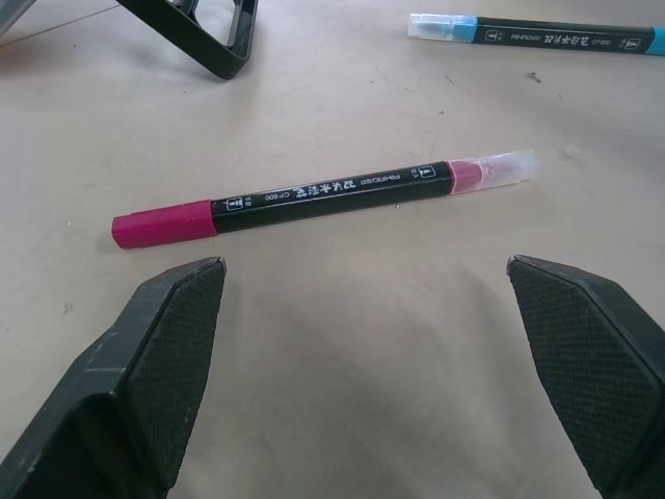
The object referred to as the pink-ended pen is roughly 5 in long.
